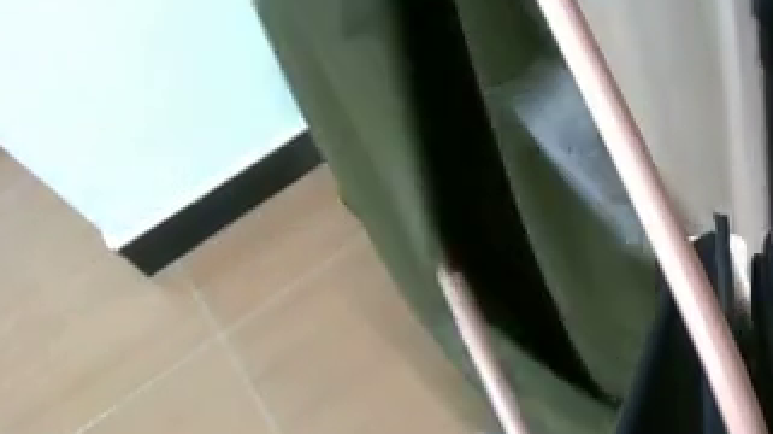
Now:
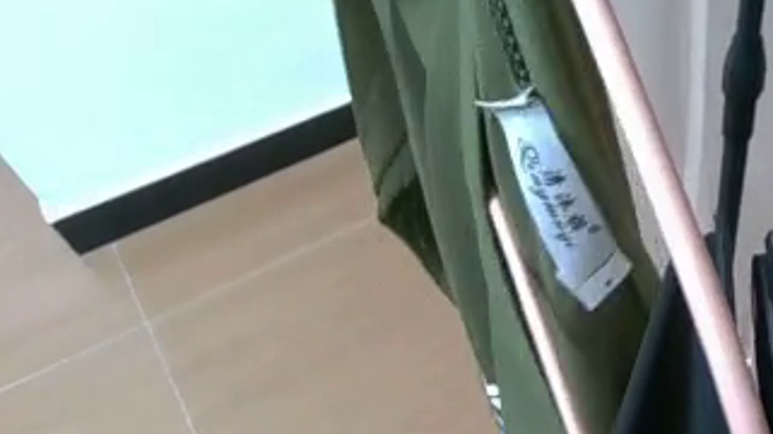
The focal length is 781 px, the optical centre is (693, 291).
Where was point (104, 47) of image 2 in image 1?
[128, 67]
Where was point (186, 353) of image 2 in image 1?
[261, 360]
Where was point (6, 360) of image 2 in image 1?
[99, 388]
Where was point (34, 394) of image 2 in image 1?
[130, 417]
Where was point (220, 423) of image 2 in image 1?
[303, 425]
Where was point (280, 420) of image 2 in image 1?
[359, 415]
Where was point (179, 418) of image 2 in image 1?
[264, 425]
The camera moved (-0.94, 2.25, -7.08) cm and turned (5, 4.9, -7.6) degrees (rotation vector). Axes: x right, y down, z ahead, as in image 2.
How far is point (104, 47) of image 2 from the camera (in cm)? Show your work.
Same point in image 1: (128, 67)
Lens distortion: too large to triangulate
Depth ≈ 146.2 cm
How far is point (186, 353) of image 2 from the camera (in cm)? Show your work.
Same point in image 1: (261, 360)
Lens distortion: too large to triangulate
Depth ≈ 149.6 cm
